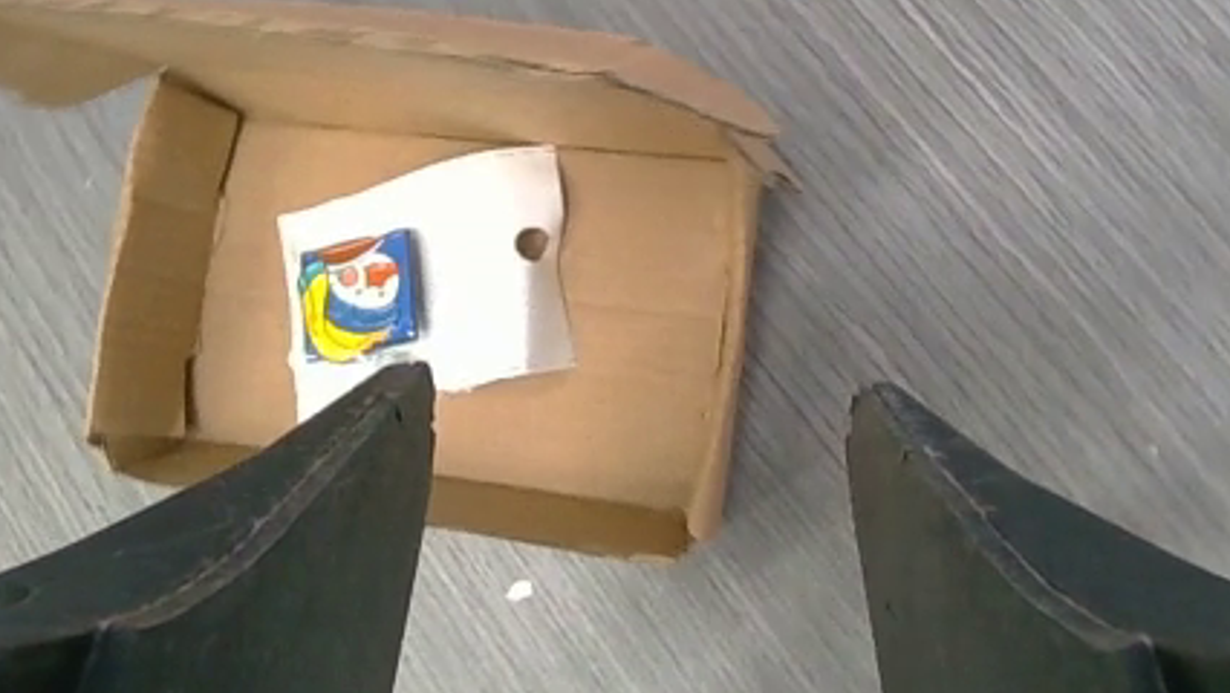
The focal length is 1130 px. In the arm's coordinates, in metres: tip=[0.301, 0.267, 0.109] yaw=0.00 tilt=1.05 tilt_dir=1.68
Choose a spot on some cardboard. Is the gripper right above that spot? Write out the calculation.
Cardboard: pixel (290, 105)
Going straight down, the gripper lands at: (718, 416)
Error right in the picture ~ -0.094 m
Error up in the picture ~ 0.067 m
Picture right, in the arm's axes = (cos(yaw), sin(yaw)) = (cos(0.00), sin(0.00)) = (1.000, 0.000)
Picture up, in the arm's axes = (-sin(yaw), cos(yaw)) = (0.000, 1.000)
Move = error right * picture right + error up * picture up = -0.094 * (1.000, 0.000) + 0.067 * (0.000, 1.000) = (-0.094, 0.067) m
Target = tip + move = (0.301, 0.267) + (-0.094, 0.067) = (0.207, 0.334) m
Length of the move = sqrt((-0.094)**2 + 0.067**2) = 0.115 m
Lined up (within 0.02 m)? 0.115 >= 0.02, so no
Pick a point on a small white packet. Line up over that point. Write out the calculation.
Small white packet: pixel (431, 264)
Going straight down, the gripper lands at: (718, 416)
Error right in the picture ~ -0.063 m
Error up in the picture ~ 0.033 m
Picture right, in the arm's axes = (cos(yaw), sin(yaw)) = (cos(0.00), sin(0.00)) = (1.000, 0.000)
Picture up, in the arm's axes = (-sin(yaw), cos(yaw)) = (0.000, 1.000)
Move = error right * picture right + error up * picture up = -0.063 * (1.000, 0.000) + 0.033 * (0.000, 1.000) = (-0.063, 0.033) m
Target = tip + move = (0.301, 0.267) + (-0.063, 0.033) = (0.238, 0.300) m
Length of the move = sqrt((-0.063)**2 + 0.033**2) = 0.071 m
Lined up before the move (within 0.02 m)? 0.071 >= 0.02, so no
